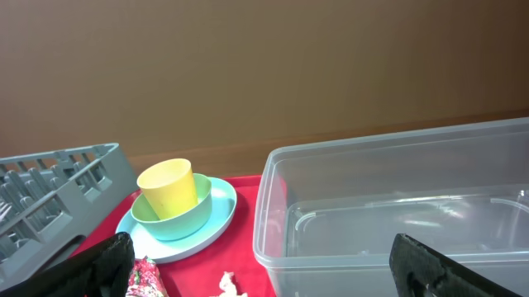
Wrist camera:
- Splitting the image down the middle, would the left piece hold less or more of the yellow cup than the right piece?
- More
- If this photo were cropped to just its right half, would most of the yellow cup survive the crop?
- No
